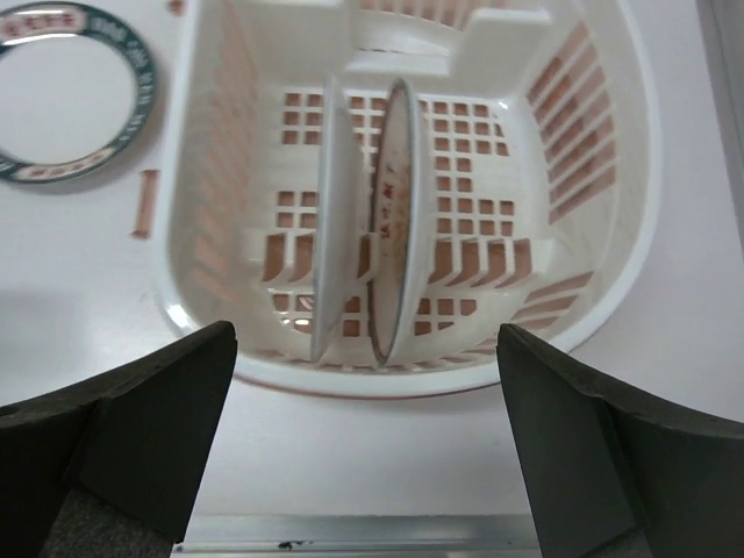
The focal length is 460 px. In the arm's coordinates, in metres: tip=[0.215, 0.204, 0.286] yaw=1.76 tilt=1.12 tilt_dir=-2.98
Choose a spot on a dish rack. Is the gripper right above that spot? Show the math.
Dish rack: pixel (536, 87)
Spot straight below the gripper: (362, 371)
Gap right in the image ~ 0.165 m
Gap up in the image ~ 0.270 m
Image right, in the arm's axes = (cos(yaw), sin(yaw)) = (cos(1.76), sin(1.76)) = (-0.188, 0.982)
Image up, in the arm's axes = (-sin(yaw), cos(yaw)) = (-0.982, -0.188)
Move = gap right * image right + gap up * image up = 0.165 * (-0.188, 0.982) + 0.270 * (-0.982, -0.188) = (-0.296, 0.111) m
New position = tip + move = (0.215, 0.204) + (-0.296, 0.111) = (-0.081, 0.315) m
Length of the move = sqrt((-0.296)**2 + 0.111**2) = 0.316 m
Lined up (within 0.02 m)? 0.316 >= 0.02, so no
